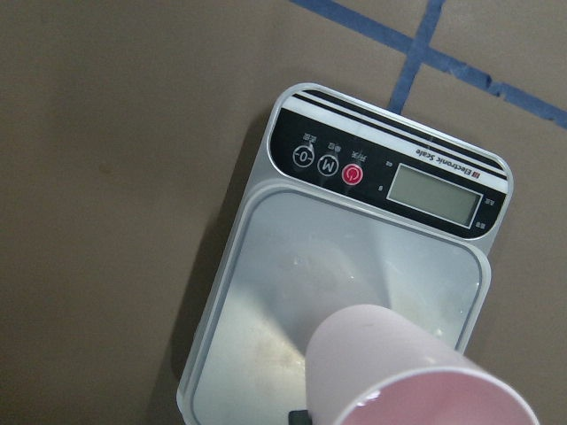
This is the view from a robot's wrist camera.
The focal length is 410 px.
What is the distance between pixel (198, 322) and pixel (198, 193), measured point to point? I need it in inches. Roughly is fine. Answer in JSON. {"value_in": 3}
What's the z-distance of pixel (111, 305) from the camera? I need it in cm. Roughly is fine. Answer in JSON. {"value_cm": 25}
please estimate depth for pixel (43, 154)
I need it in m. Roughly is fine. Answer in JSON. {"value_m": 0.23}
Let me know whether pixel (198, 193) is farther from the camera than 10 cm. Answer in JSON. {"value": true}
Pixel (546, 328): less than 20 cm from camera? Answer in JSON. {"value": false}
